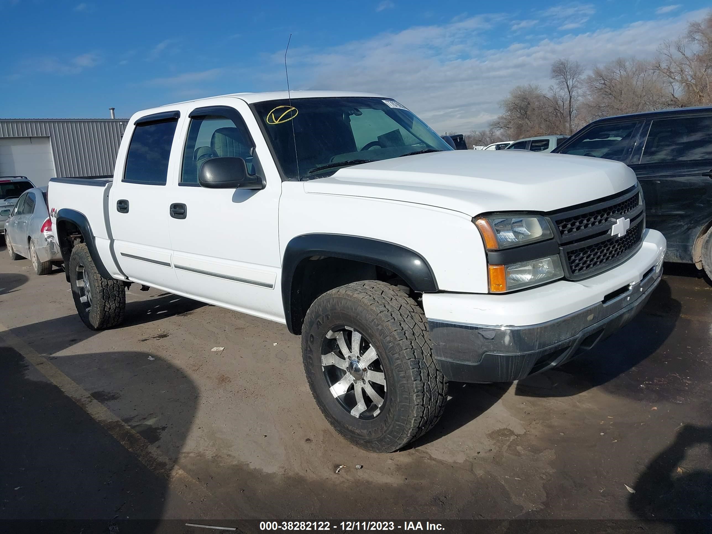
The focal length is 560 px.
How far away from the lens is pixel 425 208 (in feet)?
8.74

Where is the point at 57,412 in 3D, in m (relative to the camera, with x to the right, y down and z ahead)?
(-2.08, 1.01, 3.93)

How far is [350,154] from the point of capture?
3.71 m

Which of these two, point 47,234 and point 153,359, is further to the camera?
point 47,234

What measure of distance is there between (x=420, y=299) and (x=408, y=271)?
63cm

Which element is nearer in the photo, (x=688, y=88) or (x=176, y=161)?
(x=176, y=161)

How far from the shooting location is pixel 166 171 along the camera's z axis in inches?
174

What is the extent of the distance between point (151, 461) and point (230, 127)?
224 cm

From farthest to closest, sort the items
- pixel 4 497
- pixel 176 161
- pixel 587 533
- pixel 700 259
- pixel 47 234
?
1. pixel 47 234
2. pixel 700 259
3. pixel 176 161
4. pixel 4 497
5. pixel 587 533

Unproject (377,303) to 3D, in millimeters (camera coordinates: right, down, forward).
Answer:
(111, 183, 2842)

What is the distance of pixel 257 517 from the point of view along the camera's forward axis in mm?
2676

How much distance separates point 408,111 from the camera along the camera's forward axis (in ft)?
15.0

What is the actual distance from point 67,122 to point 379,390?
3318 cm

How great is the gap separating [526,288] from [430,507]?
1.12 m

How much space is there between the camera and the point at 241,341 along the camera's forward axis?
17.1 ft

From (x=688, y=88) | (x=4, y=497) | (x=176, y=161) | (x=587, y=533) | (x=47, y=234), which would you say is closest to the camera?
(x=587, y=533)

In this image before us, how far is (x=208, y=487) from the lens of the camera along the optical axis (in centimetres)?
295

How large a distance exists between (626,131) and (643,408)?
11.8 feet

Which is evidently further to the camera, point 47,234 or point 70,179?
point 47,234

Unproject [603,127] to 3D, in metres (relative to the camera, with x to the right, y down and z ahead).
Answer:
(2.72, -1.53, 6.20)

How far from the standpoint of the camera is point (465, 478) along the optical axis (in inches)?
113

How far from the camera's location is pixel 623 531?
7.91ft

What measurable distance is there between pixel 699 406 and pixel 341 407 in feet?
7.05
